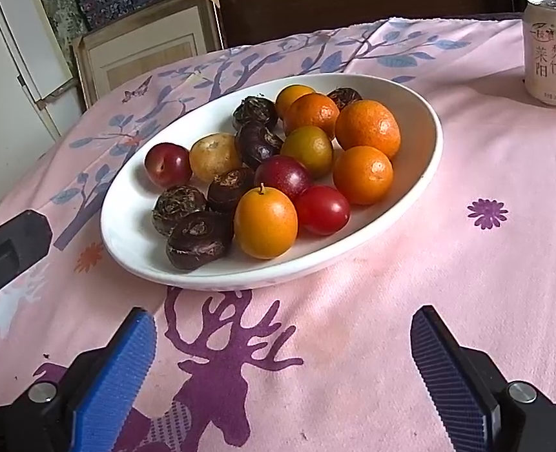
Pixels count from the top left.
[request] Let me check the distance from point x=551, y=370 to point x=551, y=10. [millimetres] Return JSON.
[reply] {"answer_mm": 265}
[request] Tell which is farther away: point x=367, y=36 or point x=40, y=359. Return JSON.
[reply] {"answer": "point x=367, y=36"}
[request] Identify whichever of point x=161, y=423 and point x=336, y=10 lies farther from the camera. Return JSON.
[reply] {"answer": "point x=336, y=10"}
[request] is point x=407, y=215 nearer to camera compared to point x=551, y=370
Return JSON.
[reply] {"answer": false}
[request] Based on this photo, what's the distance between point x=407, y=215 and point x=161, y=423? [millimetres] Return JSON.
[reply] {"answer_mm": 187}
